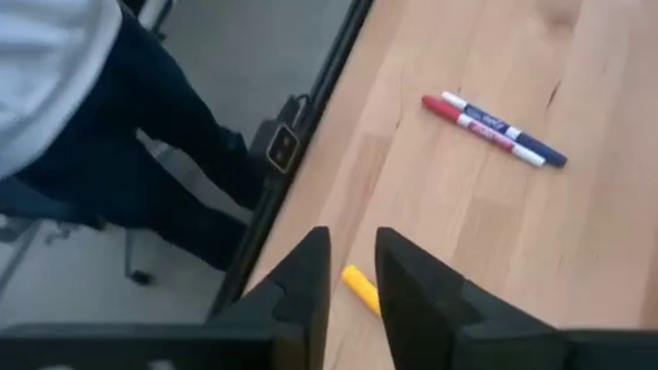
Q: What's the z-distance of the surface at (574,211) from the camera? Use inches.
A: I'd estimate 13.5 inches.
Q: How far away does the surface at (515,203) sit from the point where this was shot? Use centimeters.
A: Looks like 36.0 centimeters.
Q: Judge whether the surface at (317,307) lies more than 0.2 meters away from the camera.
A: No.
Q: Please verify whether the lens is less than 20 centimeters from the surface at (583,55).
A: No.
